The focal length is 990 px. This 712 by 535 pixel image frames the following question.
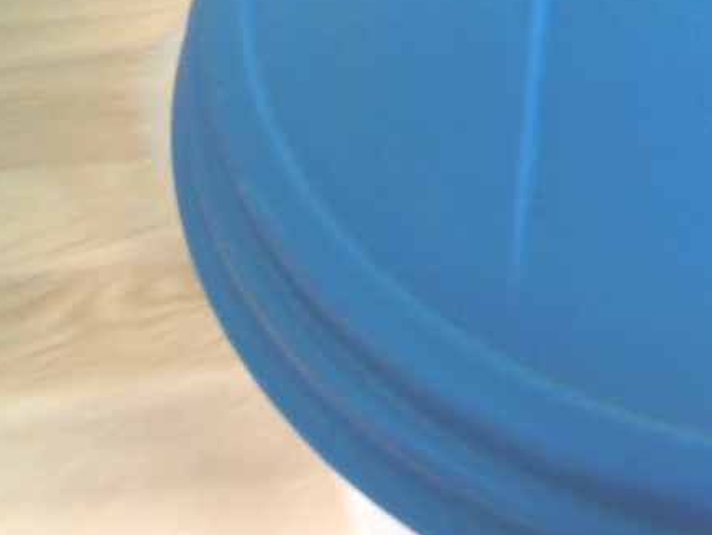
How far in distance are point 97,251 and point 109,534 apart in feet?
0.390

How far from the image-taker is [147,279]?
435 mm

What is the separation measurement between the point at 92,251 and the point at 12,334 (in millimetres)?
47

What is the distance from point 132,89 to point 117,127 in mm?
21

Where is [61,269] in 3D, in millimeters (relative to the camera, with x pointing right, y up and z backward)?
(-125, -1, -434)

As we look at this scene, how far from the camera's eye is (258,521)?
40.1cm

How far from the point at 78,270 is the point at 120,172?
0.164 feet

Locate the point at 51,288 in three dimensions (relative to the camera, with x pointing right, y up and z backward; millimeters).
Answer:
(-127, -9, -431)

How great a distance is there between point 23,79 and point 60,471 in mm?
182

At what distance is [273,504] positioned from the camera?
40.4cm

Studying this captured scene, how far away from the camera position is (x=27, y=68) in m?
0.472

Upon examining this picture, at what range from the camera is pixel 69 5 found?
0.488 meters

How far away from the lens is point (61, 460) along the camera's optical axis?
0.405 metres

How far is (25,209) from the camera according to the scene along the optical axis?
44.3 cm

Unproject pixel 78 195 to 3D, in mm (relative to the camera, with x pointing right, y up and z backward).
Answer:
(-122, 32, -448)

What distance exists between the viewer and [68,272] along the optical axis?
434 millimetres

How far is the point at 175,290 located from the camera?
1.425 ft

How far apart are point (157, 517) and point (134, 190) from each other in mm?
144
